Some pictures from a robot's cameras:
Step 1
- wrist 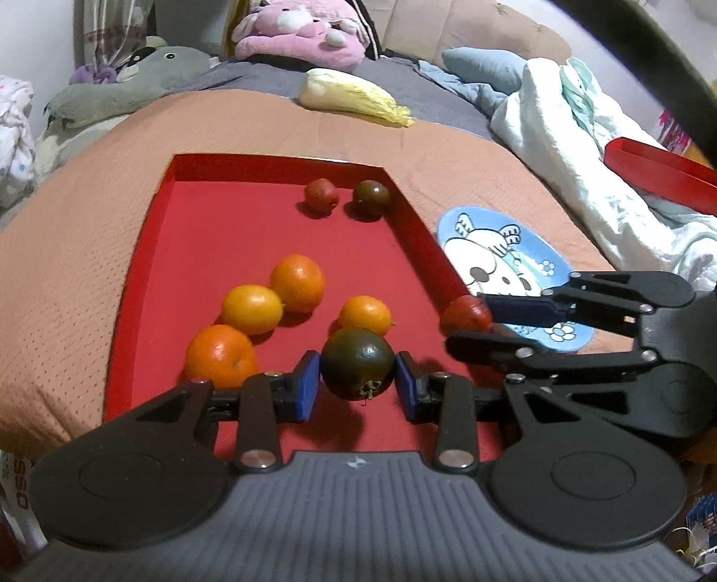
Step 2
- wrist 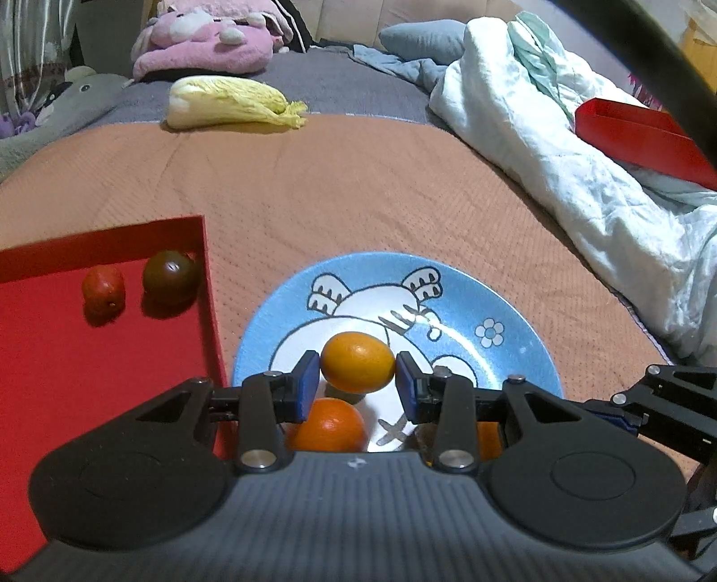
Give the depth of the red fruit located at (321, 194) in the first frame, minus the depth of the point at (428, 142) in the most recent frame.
-7.4 in
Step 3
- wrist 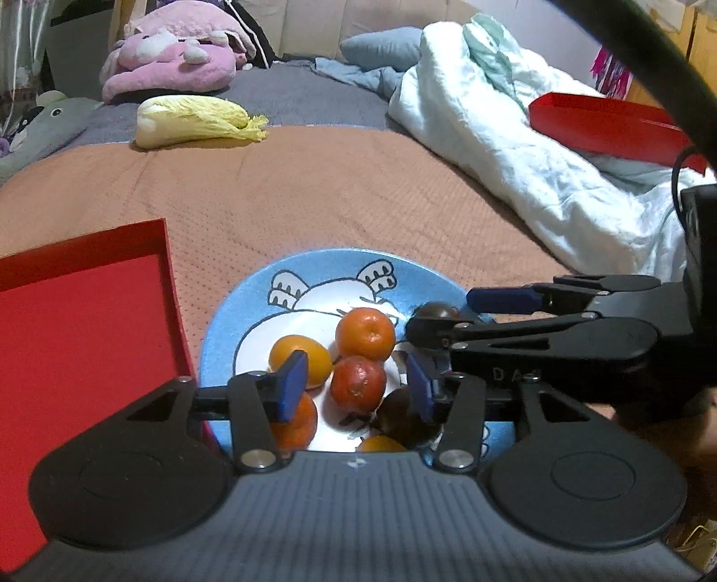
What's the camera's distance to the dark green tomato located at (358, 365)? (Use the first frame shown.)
5.4 in
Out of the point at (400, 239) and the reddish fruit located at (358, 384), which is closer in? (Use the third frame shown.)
The reddish fruit located at (358, 384)
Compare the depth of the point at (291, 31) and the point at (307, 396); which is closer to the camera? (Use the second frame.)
The point at (307, 396)
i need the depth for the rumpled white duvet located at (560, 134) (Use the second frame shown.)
15.6 in
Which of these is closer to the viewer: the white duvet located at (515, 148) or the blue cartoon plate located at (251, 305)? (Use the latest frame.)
The blue cartoon plate
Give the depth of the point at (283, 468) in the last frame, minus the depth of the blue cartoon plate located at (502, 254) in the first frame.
-12.3 in
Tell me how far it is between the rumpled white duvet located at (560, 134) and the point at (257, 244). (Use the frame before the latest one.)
17.5 in
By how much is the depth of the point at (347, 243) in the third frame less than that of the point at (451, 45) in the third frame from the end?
48.0 in
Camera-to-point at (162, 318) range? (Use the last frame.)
8.1 in
